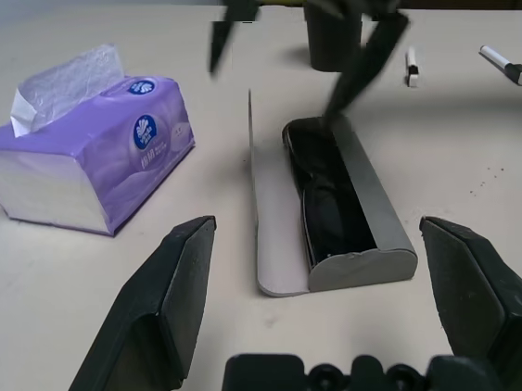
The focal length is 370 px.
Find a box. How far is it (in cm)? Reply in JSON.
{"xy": [81, 173], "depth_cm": 21.0}
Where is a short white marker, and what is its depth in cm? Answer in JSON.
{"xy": [515, 71], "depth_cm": 37.9}
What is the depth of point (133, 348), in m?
0.074
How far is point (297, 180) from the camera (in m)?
0.241
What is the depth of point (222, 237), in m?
0.233
